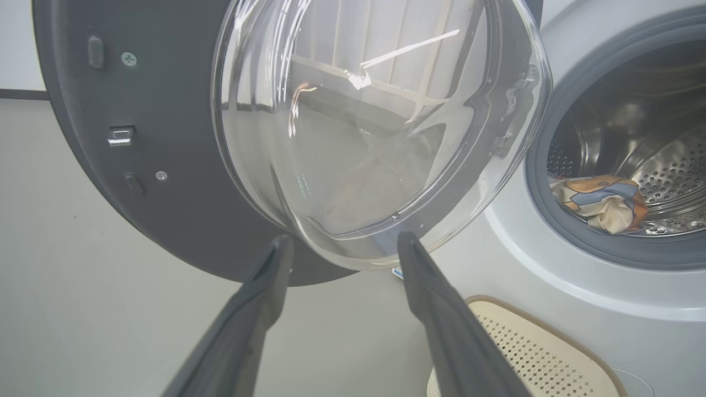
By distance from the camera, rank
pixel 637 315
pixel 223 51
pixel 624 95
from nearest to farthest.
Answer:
pixel 223 51 < pixel 637 315 < pixel 624 95

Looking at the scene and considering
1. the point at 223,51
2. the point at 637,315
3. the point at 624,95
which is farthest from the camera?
the point at 624,95

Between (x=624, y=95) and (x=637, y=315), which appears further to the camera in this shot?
(x=624, y=95)

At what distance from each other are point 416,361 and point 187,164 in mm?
541

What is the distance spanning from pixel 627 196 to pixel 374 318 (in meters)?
0.50

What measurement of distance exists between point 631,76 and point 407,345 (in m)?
0.69

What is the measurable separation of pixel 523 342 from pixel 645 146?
479 mm

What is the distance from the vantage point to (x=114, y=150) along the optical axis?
0.452 feet

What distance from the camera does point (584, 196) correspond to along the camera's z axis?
1.398 feet

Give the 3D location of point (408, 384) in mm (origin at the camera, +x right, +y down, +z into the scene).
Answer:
(97, 345, 471)

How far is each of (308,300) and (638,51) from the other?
0.65 m

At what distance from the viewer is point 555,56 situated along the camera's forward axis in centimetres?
33.6

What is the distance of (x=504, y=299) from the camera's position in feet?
1.64

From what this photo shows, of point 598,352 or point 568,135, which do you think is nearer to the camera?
point 598,352

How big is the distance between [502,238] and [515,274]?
7.2cm

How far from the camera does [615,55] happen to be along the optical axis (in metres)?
0.30

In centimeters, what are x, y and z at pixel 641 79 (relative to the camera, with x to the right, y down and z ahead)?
(56.4, -22.2, 49.2)

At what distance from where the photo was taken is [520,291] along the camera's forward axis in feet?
1.56

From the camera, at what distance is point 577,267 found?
1.384 ft

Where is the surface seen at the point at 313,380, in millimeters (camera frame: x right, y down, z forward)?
(-69, 317, 443)

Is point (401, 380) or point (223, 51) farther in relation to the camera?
point (401, 380)

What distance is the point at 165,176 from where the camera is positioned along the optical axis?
14.6 cm

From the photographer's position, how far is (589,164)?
588 mm
